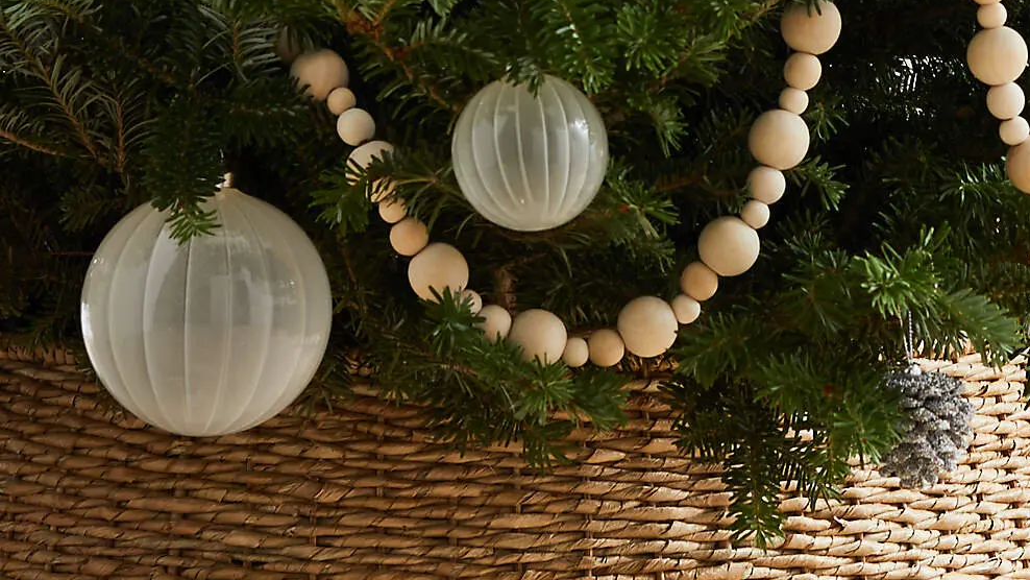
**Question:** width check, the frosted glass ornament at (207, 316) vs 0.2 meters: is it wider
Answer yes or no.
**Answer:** no

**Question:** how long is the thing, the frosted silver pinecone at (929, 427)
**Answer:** 0.06 meters

